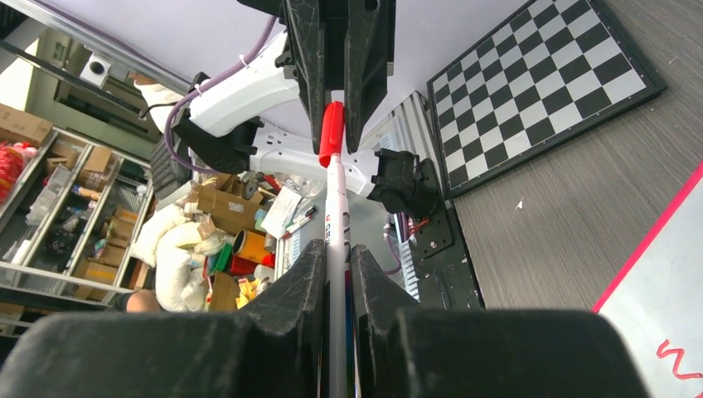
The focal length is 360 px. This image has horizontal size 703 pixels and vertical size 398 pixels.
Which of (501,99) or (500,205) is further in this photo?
(501,99)

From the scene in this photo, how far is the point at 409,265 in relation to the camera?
644mm

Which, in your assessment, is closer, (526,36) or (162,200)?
(526,36)

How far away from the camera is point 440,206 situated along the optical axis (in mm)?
632

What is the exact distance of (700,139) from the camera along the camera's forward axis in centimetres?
38.5

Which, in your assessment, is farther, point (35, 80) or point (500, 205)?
point (35, 80)

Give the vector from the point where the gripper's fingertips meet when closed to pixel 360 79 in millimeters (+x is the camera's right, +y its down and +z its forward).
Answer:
(10, -87, 49)

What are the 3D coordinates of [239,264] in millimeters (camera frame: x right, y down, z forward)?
(-912, 524, 3053)

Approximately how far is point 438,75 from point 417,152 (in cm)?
17.4

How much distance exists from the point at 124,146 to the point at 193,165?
4.33m

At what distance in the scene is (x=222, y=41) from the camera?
701mm

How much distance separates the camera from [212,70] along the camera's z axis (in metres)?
0.76

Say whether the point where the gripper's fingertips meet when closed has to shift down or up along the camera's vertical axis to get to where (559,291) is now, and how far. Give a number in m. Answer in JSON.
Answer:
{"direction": "down", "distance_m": 0.090}

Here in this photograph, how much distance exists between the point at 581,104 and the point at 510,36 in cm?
22.8

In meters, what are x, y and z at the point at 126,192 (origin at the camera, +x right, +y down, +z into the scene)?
(-2.433, -0.118, 3.926)

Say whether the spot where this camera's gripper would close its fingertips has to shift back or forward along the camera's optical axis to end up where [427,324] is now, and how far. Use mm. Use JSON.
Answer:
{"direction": "back", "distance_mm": 116}

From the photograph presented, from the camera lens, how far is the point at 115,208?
148.28 inches

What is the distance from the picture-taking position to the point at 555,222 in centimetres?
47.2

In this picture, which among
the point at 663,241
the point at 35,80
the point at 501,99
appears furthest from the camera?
the point at 35,80

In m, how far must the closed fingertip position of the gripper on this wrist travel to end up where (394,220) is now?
0.58

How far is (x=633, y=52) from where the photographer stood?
1.493 feet

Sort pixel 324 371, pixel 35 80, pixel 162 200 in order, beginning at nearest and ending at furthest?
pixel 324 371, pixel 162 200, pixel 35 80

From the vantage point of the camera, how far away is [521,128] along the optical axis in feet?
1.78

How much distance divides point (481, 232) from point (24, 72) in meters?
4.95

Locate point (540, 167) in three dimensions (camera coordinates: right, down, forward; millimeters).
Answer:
(281, -53, 519)

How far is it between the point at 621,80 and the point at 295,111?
2.026 feet

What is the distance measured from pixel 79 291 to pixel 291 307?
410.9 centimetres
